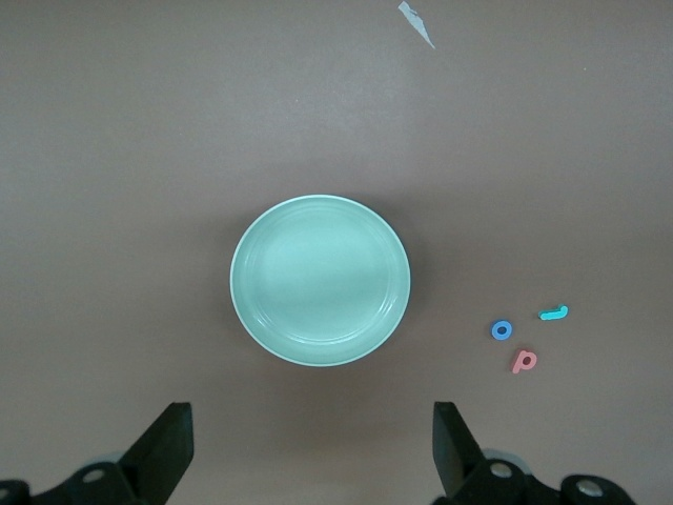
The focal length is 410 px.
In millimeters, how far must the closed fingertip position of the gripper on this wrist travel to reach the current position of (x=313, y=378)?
351

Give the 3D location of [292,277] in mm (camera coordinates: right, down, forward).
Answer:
(-54, 23, 467)

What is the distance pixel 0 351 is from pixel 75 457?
0.534ft

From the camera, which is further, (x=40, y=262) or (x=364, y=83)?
(x=40, y=262)

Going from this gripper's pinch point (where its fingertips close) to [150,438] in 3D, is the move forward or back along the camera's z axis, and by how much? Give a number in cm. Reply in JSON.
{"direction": "back", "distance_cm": 4.2}

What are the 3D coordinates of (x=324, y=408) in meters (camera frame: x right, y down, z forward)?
(-0.019, 0.192, 0.515)

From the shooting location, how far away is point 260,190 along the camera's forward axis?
17.52 inches

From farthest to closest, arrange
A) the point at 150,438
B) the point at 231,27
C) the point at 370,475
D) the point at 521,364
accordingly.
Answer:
the point at 370,475 → the point at 521,364 → the point at 231,27 → the point at 150,438

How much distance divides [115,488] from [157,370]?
1.439ft

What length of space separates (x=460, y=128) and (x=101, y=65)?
0.375 m

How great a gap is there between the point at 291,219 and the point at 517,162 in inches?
10.06

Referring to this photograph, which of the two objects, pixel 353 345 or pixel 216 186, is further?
pixel 353 345

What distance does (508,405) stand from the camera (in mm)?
521

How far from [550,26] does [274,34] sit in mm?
280

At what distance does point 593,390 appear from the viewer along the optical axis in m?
0.518

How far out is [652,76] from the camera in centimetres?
42.6

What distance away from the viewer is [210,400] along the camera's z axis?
50.7cm

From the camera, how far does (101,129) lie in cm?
42.5

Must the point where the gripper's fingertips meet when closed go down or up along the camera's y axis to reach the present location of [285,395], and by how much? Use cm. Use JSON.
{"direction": "down", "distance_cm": 11.0}

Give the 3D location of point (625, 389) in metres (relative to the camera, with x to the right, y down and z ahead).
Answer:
(0.367, 0.170, 0.519)

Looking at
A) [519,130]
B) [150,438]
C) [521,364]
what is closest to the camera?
[150,438]

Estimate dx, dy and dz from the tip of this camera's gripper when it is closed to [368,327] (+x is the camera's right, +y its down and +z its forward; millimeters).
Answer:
(44, 20, 313)

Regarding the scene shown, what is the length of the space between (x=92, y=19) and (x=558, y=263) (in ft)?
1.842

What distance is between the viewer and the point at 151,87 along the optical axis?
416mm

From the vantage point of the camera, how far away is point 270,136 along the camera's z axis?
431mm

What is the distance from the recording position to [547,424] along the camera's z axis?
53.0 centimetres

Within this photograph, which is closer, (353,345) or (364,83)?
(364,83)
